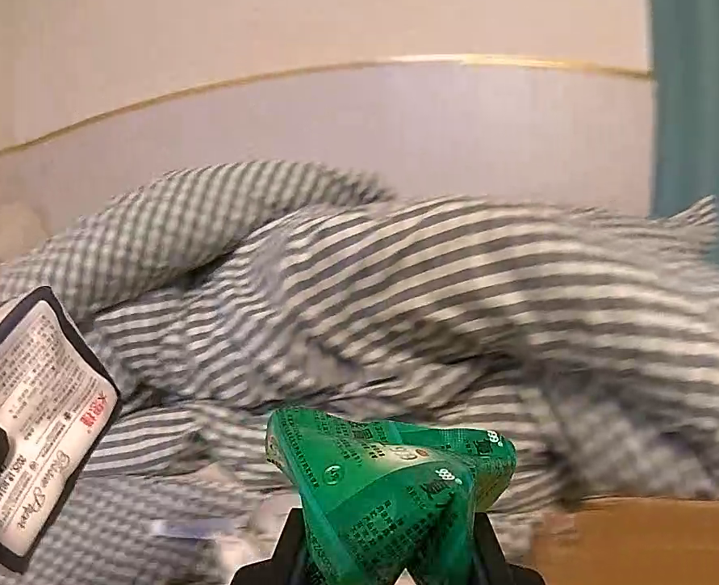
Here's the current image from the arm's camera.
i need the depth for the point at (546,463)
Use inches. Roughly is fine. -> 20 inches
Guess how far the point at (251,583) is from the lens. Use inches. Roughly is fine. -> 3 inches
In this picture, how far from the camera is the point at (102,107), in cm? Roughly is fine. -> 147 centimetres
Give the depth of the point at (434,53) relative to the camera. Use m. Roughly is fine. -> 1.30 metres
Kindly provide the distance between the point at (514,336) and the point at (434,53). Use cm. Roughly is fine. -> 112 centimetres
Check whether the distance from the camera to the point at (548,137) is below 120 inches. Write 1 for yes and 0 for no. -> 1
